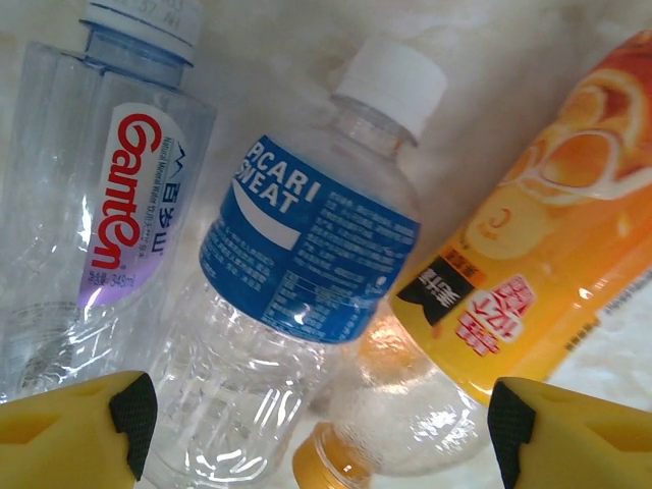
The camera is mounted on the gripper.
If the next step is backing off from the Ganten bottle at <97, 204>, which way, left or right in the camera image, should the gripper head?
right
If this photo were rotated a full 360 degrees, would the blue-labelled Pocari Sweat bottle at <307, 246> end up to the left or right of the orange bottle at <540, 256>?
left
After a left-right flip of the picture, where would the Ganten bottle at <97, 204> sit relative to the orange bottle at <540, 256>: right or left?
right
